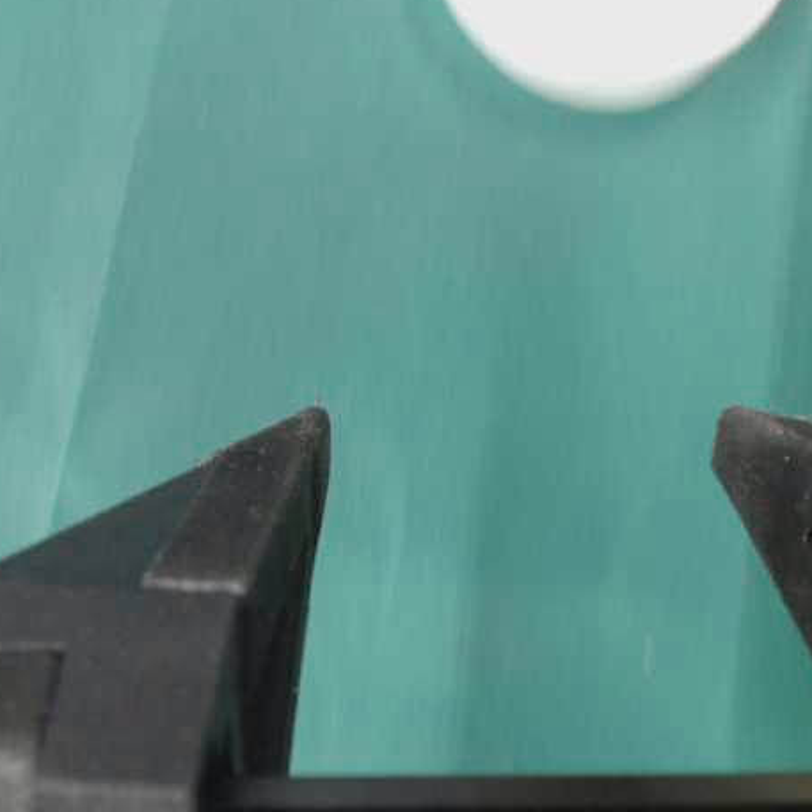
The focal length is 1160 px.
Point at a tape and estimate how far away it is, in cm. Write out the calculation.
Pixel: (615, 20)
Edges: (466, 34), (756, 34)
Size in pixels = 756 - 466 = 290 px
Physical size ≈ 5.9 cm
Distance from the camera = focal length * physical size / size in pixels = 1160 * 5.9 / 290 = 23.6 cm
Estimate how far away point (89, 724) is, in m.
0.074
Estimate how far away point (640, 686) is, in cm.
23.1
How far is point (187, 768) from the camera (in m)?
0.070
